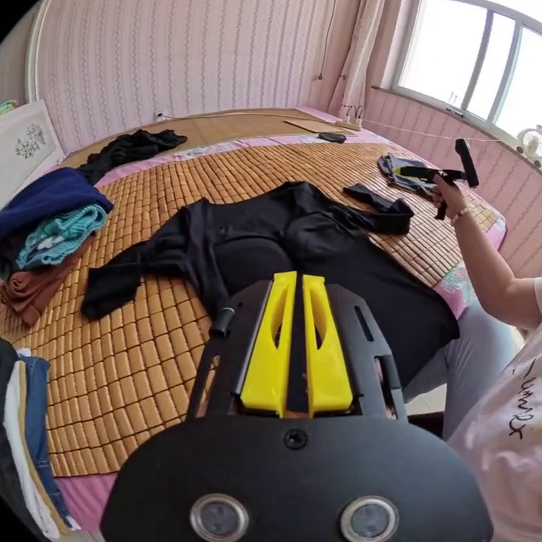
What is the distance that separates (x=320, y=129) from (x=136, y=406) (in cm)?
144.7

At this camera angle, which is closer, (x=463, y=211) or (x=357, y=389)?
(x=357, y=389)

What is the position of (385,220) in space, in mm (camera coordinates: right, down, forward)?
(271, -123, 455)

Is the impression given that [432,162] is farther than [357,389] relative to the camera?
Yes

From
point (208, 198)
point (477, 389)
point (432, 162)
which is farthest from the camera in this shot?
point (432, 162)

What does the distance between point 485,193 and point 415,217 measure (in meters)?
1.282

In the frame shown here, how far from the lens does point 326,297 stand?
100mm

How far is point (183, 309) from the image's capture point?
32.1 cm

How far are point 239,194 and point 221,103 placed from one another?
1.491 meters

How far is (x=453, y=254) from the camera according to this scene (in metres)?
0.438

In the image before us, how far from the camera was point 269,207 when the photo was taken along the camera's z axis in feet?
1.664

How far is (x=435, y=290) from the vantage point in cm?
34.2

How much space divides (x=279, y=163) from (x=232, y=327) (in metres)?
0.733

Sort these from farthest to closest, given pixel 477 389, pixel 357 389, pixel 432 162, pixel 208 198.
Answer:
pixel 432 162, pixel 208 198, pixel 477 389, pixel 357 389

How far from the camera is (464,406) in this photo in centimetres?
28.8

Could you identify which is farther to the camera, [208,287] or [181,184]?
[181,184]

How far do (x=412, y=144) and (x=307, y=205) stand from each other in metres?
1.680

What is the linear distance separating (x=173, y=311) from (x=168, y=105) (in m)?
1.747

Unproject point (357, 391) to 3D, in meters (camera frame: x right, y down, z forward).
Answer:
(0.027, 0.039, 0.059)

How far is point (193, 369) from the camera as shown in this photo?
0.869 feet

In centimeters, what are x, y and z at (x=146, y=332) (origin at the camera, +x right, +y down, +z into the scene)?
(-19.4, 9.1, 29.3)

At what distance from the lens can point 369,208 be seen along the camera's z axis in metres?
0.537

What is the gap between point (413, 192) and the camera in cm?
64.0
